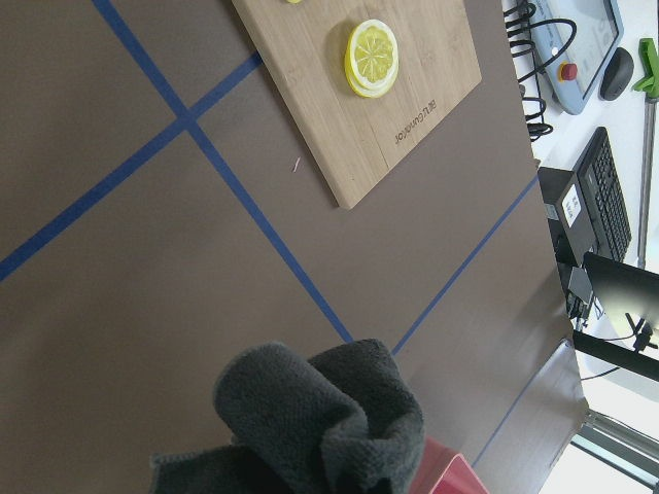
I wonder if pixel (576, 237) is further away from the camera than pixel (379, 191). True or false?
true

Quick one: pixel (223, 144) or pixel (463, 148), which is farther out from the camera? Reply in plain English.
Pixel (463, 148) lies farther out.

Can you measure pixel (223, 144) to pixel (577, 285) in cm? Reply in plain English.
About 94.4 cm apart.

Give me the depth of pixel (577, 285). Report lengths in cm. Reply in plain English.
Looks like 106.7 cm.

From this vantage point, how far off is pixel (150, 305) in cm? Reply in plain English.
Looks like 38.8 cm.

